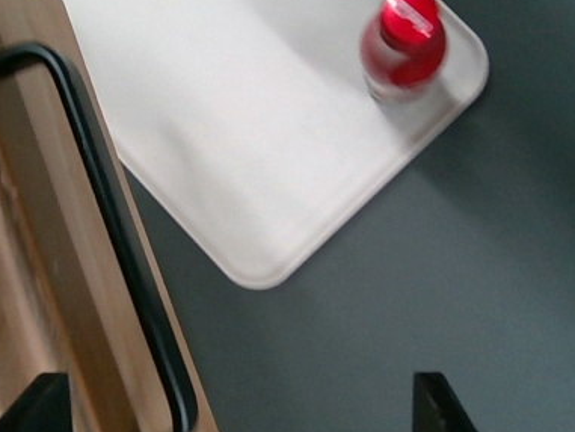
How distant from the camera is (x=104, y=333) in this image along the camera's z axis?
0.223 m

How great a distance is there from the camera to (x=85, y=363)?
0.201 m

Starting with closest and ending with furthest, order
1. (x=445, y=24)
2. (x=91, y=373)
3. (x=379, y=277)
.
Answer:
1. (x=91, y=373)
2. (x=445, y=24)
3. (x=379, y=277)

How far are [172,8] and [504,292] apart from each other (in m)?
0.349

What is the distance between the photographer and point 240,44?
0.463 metres

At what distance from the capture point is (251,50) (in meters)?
0.462

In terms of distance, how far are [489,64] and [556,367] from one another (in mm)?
240

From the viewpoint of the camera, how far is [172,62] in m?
0.471

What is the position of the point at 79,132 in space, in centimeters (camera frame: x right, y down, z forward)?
(-7.3, -2.9, 19.9)

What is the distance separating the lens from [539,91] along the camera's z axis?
0.437m

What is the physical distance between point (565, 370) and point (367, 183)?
210 millimetres

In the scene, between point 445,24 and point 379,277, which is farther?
point 379,277

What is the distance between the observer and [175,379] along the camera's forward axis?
0.642ft

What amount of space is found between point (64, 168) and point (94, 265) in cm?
4.2

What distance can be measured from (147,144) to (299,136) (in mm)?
128

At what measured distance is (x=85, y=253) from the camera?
0.752 feet

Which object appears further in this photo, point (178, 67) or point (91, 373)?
point (178, 67)

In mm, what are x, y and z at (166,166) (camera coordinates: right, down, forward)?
(-101, -41, 482)

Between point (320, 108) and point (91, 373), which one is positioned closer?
point (91, 373)

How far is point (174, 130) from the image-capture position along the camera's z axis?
0.478m

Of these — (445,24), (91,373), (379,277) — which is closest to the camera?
(91,373)

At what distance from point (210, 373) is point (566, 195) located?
1.048ft

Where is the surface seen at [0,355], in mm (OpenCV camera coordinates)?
(-84, 41, 170)
